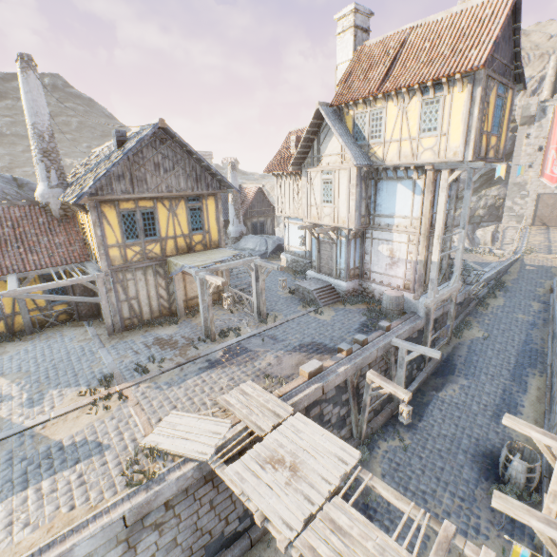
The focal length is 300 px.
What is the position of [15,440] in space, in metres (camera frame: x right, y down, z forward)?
(-6.98, 4.30, 8.38)

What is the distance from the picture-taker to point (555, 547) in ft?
19.0

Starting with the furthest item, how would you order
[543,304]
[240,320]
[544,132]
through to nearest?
[544,132] > [543,304] > [240,320]

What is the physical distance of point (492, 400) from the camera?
43.2ft

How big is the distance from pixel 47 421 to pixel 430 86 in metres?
17.0

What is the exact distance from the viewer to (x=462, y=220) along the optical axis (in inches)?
574

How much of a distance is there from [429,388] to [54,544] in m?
14.0

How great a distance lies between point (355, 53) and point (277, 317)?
46.4ft

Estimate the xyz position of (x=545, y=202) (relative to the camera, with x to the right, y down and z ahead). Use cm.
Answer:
(3249, -921, 3612)

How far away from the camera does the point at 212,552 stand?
806cm

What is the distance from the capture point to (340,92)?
48.0ft

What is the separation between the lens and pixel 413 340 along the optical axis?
46.7ft

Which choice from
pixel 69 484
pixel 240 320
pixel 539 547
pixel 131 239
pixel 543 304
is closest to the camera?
pixel 69 484

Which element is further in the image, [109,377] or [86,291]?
[86,291]

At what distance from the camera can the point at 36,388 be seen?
10.5 metres

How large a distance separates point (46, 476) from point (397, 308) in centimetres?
1341

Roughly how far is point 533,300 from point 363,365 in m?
15.0

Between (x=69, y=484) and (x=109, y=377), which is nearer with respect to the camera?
(x=69, y=484)

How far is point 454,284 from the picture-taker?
50.8 feet

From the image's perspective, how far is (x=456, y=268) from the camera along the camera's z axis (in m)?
15.3

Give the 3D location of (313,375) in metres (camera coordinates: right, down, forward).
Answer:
(1.17, 3.24, 10.24)

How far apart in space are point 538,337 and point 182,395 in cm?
1796

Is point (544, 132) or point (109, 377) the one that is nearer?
point (109, 377)
